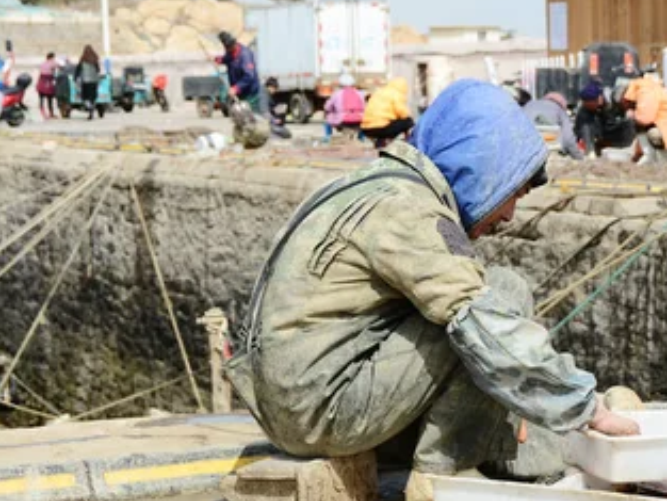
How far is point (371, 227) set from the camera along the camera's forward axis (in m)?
4.05

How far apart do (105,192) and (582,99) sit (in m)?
4.87

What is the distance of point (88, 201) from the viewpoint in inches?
635

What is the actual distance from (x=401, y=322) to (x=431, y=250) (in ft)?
0.93

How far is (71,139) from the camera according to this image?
62.4 ft

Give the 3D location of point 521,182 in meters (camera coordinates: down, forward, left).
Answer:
(-0.18, 4.30, -0.51)

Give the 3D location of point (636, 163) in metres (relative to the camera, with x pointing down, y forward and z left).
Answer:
(-0.78, 14.09, -2.69)

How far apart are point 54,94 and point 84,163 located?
562 inches

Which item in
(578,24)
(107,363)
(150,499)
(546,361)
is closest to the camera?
(546,361)

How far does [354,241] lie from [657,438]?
903mm

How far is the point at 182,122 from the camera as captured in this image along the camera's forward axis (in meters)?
27.5

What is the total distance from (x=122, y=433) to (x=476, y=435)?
2.51 metres

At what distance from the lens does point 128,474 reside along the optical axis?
16.6ft

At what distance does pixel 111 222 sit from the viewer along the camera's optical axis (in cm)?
1566

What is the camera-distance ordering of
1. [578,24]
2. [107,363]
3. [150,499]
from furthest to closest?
[578,24] > [107,363] > [150,499]

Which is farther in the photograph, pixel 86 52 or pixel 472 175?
pixel 86 52

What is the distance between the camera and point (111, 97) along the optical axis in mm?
33262

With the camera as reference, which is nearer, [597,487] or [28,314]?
[597,487]

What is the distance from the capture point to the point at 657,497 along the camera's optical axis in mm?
4020

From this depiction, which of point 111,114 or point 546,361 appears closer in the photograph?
point 546,361

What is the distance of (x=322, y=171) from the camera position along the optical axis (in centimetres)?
1333

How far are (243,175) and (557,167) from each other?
9.10 feet

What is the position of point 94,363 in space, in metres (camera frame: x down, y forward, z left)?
(1.10, 15.62, 2.32)
